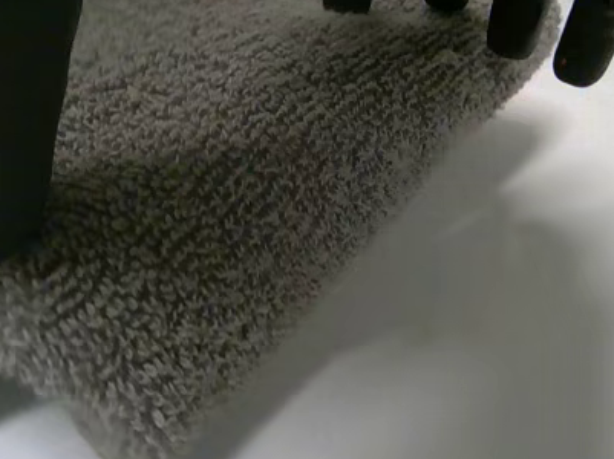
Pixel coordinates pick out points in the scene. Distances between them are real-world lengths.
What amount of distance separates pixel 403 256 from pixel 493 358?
2.63 inches

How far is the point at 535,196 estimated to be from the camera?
1.038 feet

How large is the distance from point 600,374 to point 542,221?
3.62 inches

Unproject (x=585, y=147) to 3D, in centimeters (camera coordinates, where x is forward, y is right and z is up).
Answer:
(34.8, 16.4, 4.8)

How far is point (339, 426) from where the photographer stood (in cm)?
22.2

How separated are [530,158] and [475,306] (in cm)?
12.4

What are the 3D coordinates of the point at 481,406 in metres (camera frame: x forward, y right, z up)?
(0.226, 0.066, -0.066)

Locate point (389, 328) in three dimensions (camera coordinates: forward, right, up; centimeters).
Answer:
(25.4, 3.5, -4.1)

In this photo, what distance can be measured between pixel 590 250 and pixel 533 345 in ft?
0.23

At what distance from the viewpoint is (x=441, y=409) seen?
225mm

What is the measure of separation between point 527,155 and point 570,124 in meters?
0.05

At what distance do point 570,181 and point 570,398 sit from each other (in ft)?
0.46

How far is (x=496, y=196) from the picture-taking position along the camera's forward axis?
31.8cm

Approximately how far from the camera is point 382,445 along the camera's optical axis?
0.709ft

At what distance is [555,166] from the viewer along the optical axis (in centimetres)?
33.6

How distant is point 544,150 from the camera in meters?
0.35

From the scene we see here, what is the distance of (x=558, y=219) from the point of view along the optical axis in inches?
11.88

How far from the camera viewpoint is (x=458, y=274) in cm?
27.5
